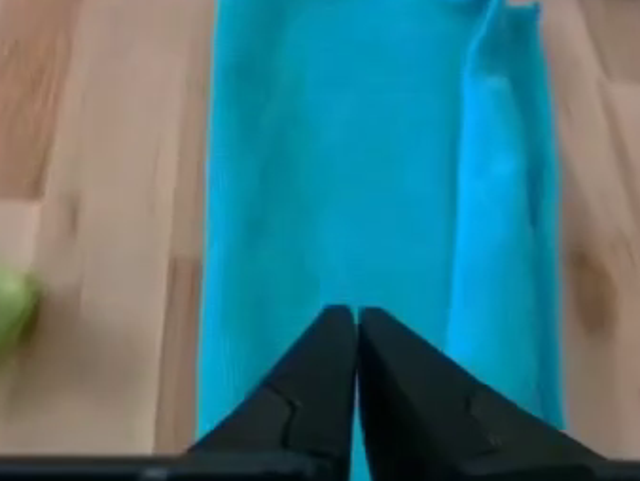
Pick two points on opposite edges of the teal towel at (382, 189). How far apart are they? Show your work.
True span ≈ 13.3 cm
Edges: (209, 192), (557, 186)
Span in the image = sqrt((557 - 209)^2 + (192 - 186)^2) = 348 px
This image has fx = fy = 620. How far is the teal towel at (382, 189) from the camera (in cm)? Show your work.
Depth = focal length * true span / span in the image = 620 * 13.3 / 348 = 23.7 cm
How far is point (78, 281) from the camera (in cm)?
20.2
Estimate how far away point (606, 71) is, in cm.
27.1
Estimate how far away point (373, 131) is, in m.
0.237
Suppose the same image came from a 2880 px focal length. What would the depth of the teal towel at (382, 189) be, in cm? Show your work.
Depth = focal length * true span / span in the image = 2880 * 13.3 / 348 = 110.1 cm
